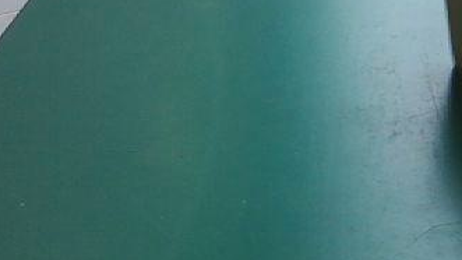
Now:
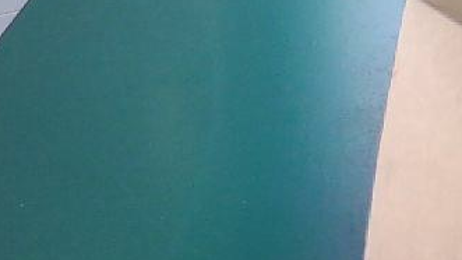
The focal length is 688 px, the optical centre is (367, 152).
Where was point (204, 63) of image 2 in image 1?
[204, 63]
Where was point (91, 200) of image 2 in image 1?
[90, 200]
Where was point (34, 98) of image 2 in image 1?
[33, 98]
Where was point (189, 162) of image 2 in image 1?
[189, 162]
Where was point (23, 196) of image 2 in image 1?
[22, 196]
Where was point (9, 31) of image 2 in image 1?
[8, 30]
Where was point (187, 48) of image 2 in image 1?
[187, 47]
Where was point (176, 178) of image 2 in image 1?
[176, 178]
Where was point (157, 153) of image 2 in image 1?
[156, 152]
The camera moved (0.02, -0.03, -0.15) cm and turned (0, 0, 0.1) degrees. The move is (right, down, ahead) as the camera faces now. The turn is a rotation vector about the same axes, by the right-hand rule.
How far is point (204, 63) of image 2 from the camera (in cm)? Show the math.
Same point in image 1: (204, 63)
Lens distortion: small
Corrected for the turn = (204, 63) rotated by (0, 0, -0.1) degrees = (204, 63)
Parallax in x = 204 - 204 = 0 px, too small to triangulate
Depth ≈ 53.7 cm
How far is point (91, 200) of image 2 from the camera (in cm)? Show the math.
Same point in image 1: (90, 200)
Lens distortion: small
Corrected for the turn = (90, 200) rotated by (0, 0, -0.1) degrees = (90, 200)
Parallax in x = 90 - 91 = -1 px, too small to triangulate
Depth ≈ 42.0 cm
